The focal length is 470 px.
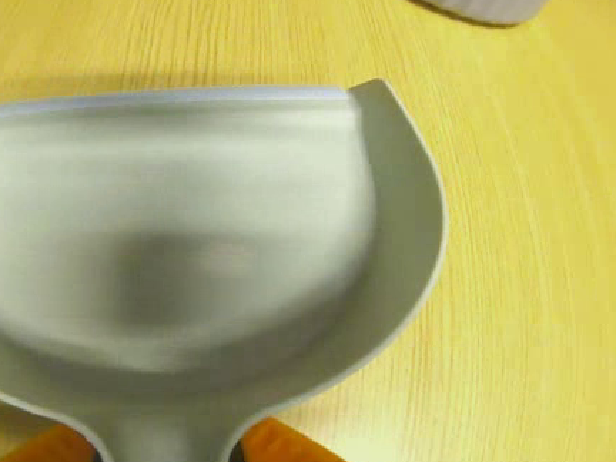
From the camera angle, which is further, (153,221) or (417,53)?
(417,53)

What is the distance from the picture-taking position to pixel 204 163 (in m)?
0.171

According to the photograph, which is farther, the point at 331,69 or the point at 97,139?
the point at 331,69

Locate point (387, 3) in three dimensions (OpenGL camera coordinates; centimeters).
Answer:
(6.3, 16.3, -26.3)

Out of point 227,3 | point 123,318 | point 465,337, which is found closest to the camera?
point 123,318

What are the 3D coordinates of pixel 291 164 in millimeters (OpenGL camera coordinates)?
(-6, 29, -177)

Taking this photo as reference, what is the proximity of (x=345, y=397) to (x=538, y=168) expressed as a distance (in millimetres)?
170

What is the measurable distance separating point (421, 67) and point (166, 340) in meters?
0.209

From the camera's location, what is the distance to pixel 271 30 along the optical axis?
232 millimetres

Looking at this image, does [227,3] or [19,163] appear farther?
[227,3]

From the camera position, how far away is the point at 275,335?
151 mm

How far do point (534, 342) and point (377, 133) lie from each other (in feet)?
0.431

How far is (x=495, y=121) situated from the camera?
23.8cm

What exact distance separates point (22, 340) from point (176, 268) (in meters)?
0.062

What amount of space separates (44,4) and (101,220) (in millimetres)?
179

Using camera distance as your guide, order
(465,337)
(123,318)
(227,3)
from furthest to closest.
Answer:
(227,3)
(465,337)
(123,318)

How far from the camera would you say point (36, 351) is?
0.418ft

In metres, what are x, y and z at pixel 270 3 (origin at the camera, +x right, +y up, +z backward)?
(-0.014, 0.152, -0.242)

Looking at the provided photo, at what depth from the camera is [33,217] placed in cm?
14.7

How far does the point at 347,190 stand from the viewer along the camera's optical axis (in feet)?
0.583

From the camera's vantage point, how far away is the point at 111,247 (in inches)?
5.99

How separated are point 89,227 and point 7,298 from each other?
0.141 ft

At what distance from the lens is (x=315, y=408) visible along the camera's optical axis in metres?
0.163
